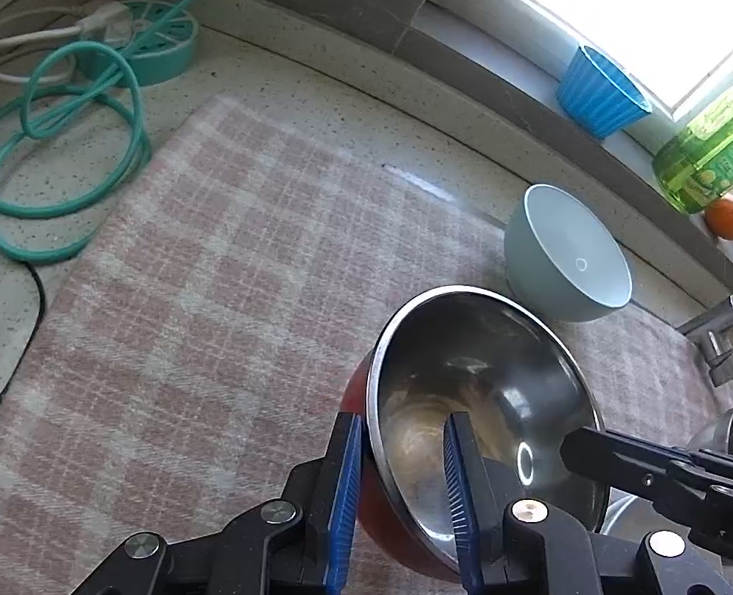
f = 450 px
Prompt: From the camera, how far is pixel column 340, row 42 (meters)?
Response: 0.397 m

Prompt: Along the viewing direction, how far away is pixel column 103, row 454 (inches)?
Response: 6.7 in

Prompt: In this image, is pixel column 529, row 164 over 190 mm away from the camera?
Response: yes

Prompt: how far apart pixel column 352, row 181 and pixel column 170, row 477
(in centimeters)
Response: 22.7 cm

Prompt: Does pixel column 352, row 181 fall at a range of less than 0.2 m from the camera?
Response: no

